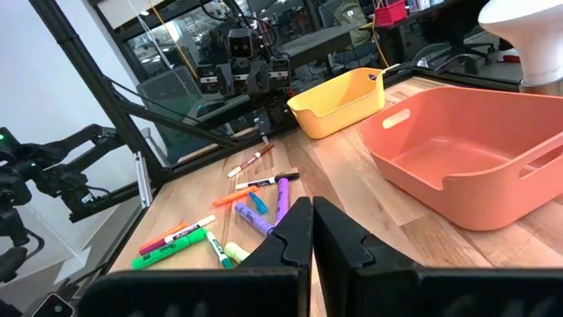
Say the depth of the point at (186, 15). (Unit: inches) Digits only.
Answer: 117.6
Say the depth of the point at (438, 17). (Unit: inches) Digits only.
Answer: 103.9
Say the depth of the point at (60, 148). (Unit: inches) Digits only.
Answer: 26.8
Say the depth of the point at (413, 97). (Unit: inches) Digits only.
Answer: 15.9
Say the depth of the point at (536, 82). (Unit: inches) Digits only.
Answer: 12.2
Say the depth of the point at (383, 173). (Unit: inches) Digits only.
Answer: 15.1
